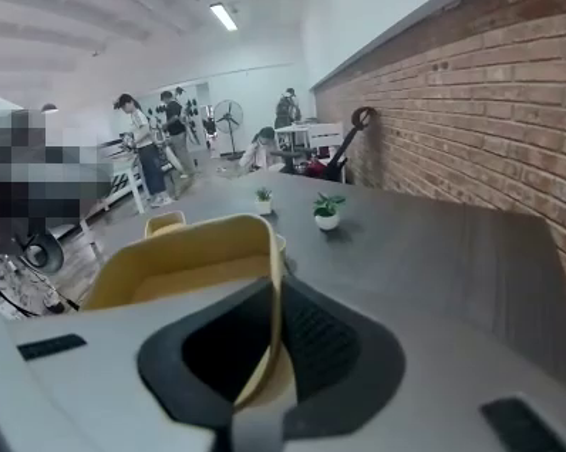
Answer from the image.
Pixel (132,179) or pixel (201,233): which one is farther away from the camera? -> pixel (132,179)
Please determine how far apart pixel (323,63) and pixel (360,194) are. Use feet. -> 8.4
Distance between pixel (201,233) and pixel (349,88) please
Use feet. -> 7.9
Give me the depth of pixel (323,63). Use feet. -> 7.4
How far would I have to move to get from pixel (132,179) to pixel (157,41) in a straight line in feet? -> 14.1
If I'm looking through this camera, how far away is pixel (360,194) in feet? -> 2.3
How far does the camera sit from pixel (101,30) in feet? -> 7.9
